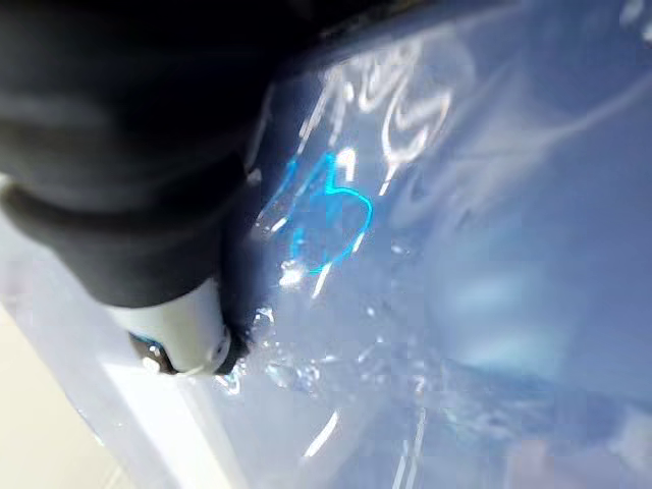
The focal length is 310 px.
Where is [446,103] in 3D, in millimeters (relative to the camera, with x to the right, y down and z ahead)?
(27, -32, 64)

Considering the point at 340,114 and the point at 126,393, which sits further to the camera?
the point at 126,393

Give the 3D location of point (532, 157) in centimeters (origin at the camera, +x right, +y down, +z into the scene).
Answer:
(4.4, -2.0, 6.3)

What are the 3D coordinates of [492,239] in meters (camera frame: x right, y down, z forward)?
(0.041, -0.004, 0.072)

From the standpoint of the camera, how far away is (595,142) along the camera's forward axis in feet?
0.191

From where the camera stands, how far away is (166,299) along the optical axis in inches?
3.05

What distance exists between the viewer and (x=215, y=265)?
79 millimetres

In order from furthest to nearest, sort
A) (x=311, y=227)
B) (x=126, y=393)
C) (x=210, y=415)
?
(x=126, y=393) → (x=210, y=415) → (x=311, y=227)

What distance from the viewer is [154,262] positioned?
66 mm

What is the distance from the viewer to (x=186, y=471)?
0.558ft

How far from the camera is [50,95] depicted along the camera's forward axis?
0.140ft

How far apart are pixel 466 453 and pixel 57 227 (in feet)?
0.413

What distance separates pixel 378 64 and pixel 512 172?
0.119 feet

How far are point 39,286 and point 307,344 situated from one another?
148 mm

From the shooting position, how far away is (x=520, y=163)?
0.064 metres

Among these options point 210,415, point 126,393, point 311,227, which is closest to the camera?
point 311,227

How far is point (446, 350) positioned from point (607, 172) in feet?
0.182

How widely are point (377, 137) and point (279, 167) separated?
0.025 metres

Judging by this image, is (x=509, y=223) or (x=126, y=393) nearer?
(x=509, y=223)

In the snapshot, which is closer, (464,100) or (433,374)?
(464,100)

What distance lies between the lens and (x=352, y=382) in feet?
0.337

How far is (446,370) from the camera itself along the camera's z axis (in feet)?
0.295

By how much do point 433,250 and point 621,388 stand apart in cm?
5.5
